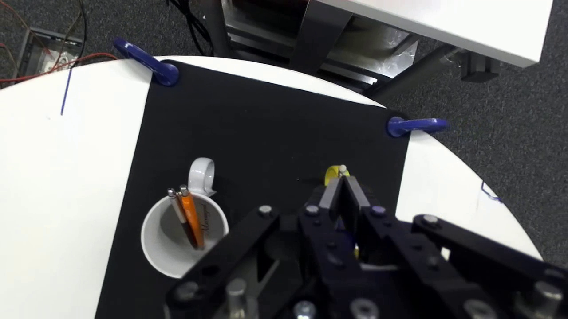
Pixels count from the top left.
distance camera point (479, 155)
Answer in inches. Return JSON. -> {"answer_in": 48.5}
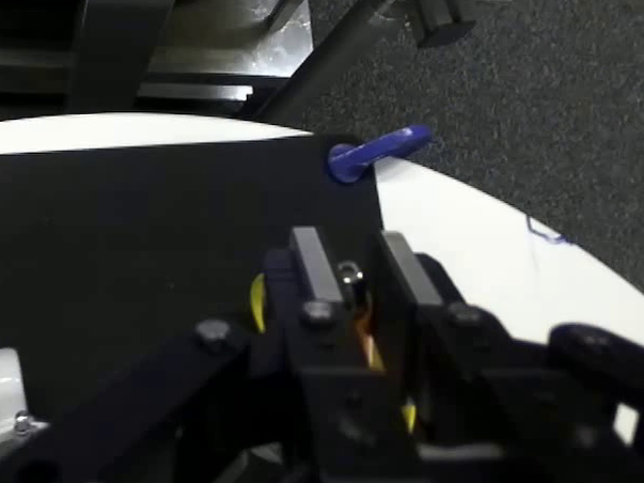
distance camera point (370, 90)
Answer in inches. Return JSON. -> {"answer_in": 56.8}
